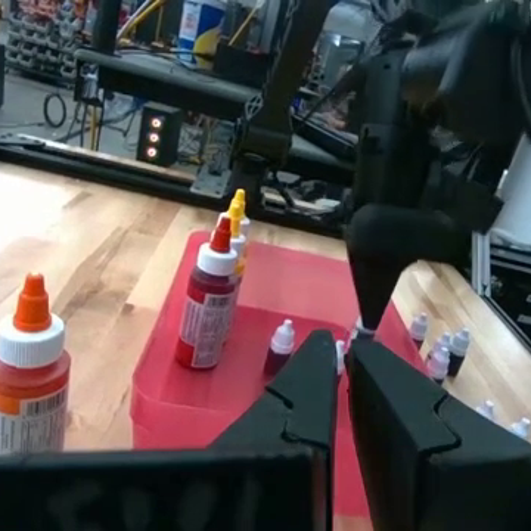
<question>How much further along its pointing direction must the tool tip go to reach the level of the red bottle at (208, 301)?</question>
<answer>22.9 cm.</answer>
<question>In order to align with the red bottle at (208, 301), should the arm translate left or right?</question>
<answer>Left.</answer>
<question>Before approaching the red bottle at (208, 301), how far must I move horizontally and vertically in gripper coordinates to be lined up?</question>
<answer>Left 8.1 cm, down 8.8 cm.</answer>
